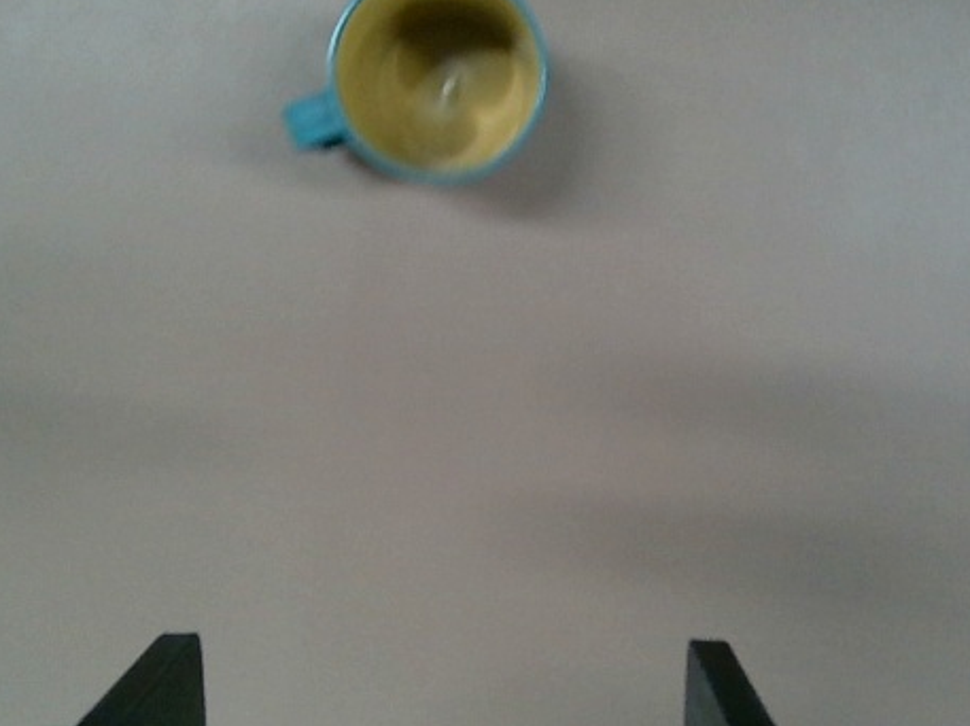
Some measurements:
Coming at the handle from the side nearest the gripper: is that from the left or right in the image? right
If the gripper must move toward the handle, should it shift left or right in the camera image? left
